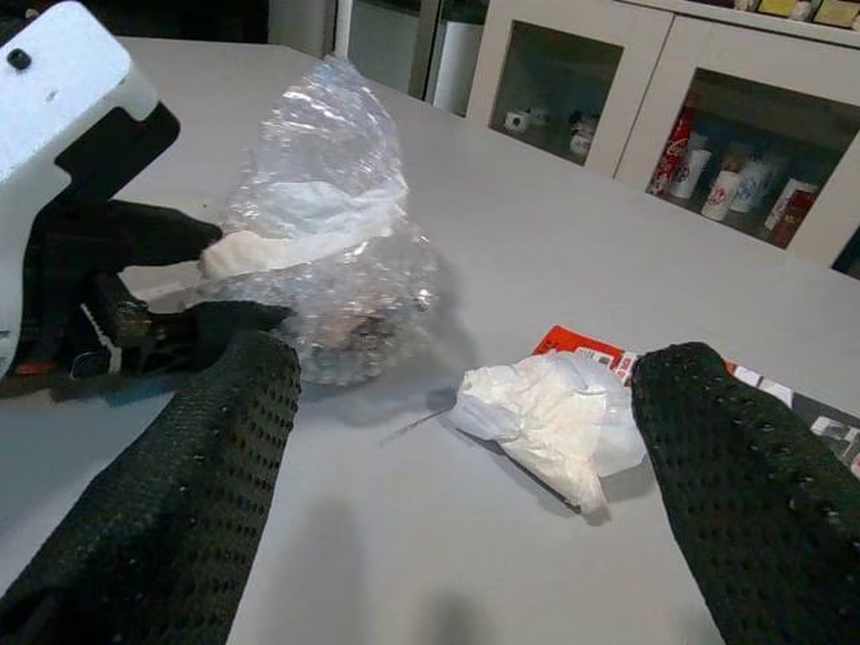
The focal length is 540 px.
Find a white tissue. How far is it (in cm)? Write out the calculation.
Pixel: (556, 410)
Opposite edges: (486, 367), (635, 466)
Size in the image = √((635 - 486)² + (466 - 367)²) = 179 px
Real size ≈ 6.6 cm
Distance = focal length · real size / size in the image = 540 · 6.6 / 179 = 19.9 cm
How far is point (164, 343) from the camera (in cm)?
18.4
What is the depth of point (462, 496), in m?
0.192
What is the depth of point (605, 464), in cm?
19.3
